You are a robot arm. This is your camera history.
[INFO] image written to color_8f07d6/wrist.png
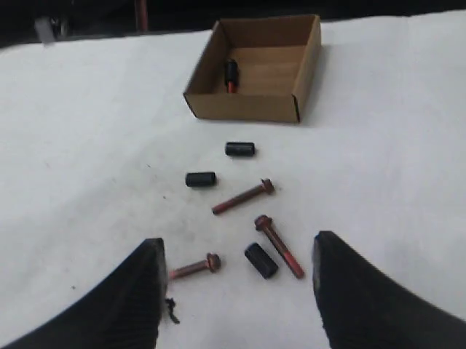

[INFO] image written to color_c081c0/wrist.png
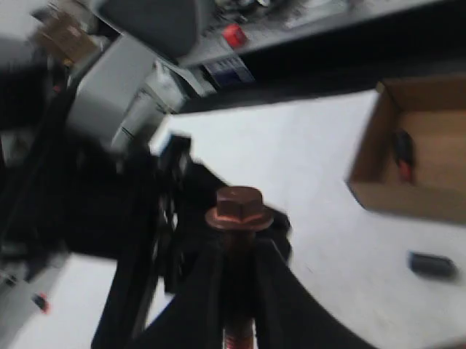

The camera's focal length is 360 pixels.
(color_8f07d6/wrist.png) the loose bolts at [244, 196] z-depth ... 401 millimeters
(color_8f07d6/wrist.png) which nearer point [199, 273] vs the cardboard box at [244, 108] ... point [199, 273]
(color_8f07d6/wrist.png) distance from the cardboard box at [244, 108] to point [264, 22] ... 154 millimeters
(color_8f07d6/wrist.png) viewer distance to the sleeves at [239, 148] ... 425 millimeters
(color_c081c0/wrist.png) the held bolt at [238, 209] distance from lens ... 98 millimeters
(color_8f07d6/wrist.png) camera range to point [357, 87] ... 461 millimeters
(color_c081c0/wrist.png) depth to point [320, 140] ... 550 millimeters
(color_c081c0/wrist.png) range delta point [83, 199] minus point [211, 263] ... 126 millimeters
